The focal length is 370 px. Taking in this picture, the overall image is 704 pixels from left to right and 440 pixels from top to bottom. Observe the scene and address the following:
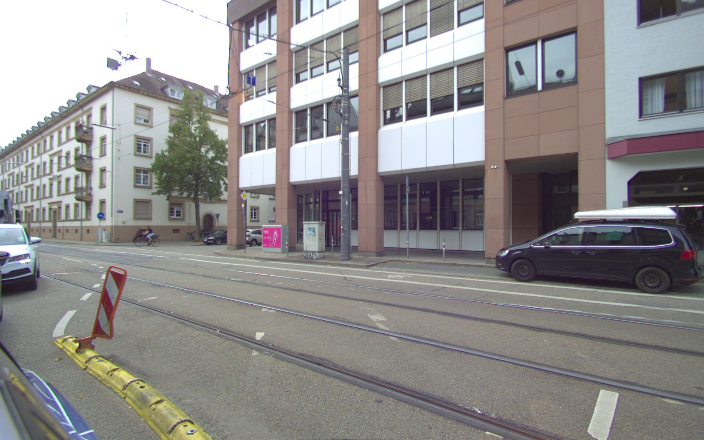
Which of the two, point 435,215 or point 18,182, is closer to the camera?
point 435,215

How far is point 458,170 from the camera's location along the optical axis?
15.5m

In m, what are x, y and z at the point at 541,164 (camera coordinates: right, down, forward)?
(7.41, -2.01, 13.94)

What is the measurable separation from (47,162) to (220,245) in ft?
119

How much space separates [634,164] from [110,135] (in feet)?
136

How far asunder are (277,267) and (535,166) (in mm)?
11056

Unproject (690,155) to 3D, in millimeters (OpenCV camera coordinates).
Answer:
(9639, -1725, 10237)

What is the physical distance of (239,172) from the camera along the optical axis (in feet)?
77.5

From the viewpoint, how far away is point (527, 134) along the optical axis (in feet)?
42.3

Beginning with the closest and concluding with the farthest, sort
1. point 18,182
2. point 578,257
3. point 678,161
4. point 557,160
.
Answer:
point 578,257 → point 678,161 → point 557,160 → point 18,182

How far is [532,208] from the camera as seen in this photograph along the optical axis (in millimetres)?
16373

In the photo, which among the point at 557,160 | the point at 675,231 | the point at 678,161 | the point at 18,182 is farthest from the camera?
the point at 18,182

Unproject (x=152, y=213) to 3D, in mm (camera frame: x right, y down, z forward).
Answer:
(-20358, -482, 38435)

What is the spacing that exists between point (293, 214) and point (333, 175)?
12.4 ft

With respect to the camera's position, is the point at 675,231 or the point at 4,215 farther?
the point at 4,215

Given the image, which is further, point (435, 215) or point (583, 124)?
point (435, 215)

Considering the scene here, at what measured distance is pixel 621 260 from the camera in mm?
9127

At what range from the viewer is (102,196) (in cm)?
3744

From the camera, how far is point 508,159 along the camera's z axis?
1329 centimetres

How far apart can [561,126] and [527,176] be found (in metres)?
4.52

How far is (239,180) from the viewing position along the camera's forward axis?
23669 millimetres

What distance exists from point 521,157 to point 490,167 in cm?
110

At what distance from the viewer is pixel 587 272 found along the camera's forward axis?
31.5 feet
